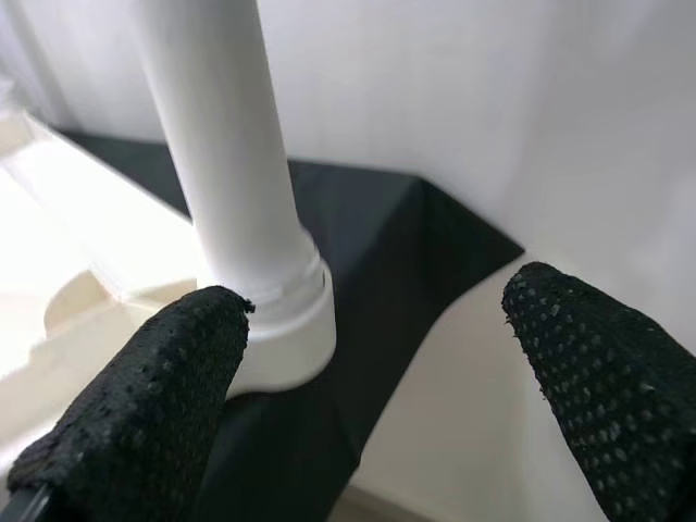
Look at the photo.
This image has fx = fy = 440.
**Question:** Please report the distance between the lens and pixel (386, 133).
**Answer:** roughly 38.6cm

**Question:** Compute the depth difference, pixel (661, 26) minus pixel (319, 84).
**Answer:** roughly -13.9cm

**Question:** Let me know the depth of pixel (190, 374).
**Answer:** roughly 7.2cm

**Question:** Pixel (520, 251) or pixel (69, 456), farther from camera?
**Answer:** pixel (520, 251)

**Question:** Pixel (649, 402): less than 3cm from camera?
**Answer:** no

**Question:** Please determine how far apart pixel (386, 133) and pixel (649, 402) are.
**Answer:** roughly 35.0cm

